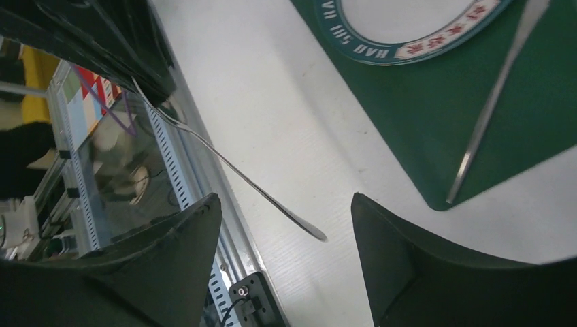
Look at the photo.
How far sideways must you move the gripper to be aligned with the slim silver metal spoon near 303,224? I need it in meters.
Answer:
Right by 0.020 meters.
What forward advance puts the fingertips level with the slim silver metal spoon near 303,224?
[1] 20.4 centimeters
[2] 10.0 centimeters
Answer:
2
